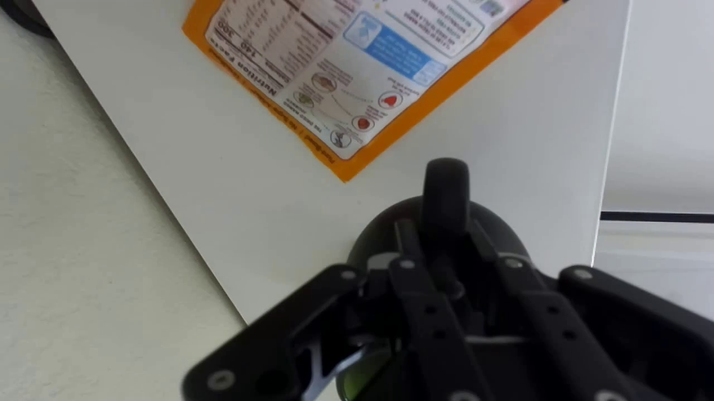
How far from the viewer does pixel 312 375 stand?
3.99 inches

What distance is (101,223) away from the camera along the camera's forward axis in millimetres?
324

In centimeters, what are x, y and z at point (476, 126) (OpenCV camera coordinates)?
(7.5, -5.0, 26.6)

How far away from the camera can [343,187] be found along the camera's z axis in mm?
320

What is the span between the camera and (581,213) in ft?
0.97

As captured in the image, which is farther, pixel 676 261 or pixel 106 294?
pixel 676 261

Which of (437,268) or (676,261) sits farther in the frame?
(676,261)

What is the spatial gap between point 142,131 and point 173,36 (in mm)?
91

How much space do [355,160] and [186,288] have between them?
0.23 m

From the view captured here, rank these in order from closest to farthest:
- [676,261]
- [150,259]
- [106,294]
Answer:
1. [106,294]
2. [150,259]
3. [676,261]

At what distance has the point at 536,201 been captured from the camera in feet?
0.96

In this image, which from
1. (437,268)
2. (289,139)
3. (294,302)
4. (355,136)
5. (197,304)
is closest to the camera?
(294,302)

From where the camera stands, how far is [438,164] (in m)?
0.16

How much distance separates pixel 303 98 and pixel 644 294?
0.21 metres

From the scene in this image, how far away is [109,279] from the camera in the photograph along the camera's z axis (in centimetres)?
33.1

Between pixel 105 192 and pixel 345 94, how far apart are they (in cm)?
21.8

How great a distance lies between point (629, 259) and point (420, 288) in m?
0.60

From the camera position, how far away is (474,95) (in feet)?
0.83

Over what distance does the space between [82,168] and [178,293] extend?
0.15 m

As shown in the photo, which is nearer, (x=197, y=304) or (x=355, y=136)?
(x=355, y=136)

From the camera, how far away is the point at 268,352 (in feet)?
0.29

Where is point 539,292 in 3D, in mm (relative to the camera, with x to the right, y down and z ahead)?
(46, 23, 105)

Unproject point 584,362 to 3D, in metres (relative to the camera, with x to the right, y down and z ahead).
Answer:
(0.042, 0.030, 0.077)
